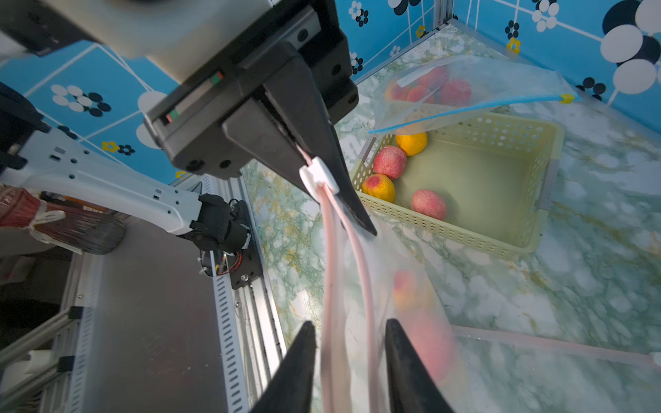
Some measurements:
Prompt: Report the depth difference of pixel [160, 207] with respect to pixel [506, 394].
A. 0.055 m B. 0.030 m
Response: A.

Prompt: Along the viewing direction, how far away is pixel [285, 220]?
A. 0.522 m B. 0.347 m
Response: A.

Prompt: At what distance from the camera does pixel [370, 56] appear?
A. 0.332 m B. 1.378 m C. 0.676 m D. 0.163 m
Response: C.

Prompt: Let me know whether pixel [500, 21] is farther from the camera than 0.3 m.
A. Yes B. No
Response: A.

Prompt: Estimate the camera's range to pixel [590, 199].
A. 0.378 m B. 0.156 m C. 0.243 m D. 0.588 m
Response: A.

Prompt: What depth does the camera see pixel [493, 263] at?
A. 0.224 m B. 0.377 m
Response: B.

